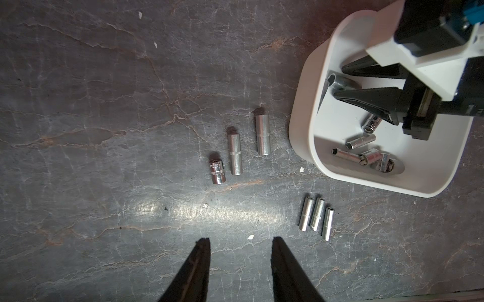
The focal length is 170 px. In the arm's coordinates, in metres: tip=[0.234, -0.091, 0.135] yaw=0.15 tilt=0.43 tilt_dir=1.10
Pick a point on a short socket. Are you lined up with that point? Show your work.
Short socket: at (217, 172)
Going straight down, the gripper lands at: (215, 182)
Error right in the picture ≈ 0.002 m
Error up in the picture ≈ 0.012 m
Picture right, in the arm's axes = (cos(yaw), sin(yaw)) = (cos(0.15), sin(0.15)) = (0.989, 0.149)
Picture up, in the arm's axes = (-sin(yaw), cos(yaw)) = (-0.149, 0.989)
Move = error right × picture right + error up × picture up = 0.002 × (0.989, 0.149) + 0.012 × (-0.149, 0.989) = (0.000, 0.012) m
Target = tip + move = (0.234, -0.091) + (0.000, 0.012) = (0.234, -0.079) m
Distance to move = √(0.000² + 0.012²) = 0.012 m
Lined up (within 0.02 m)? 0.012 < 0.02, so yes
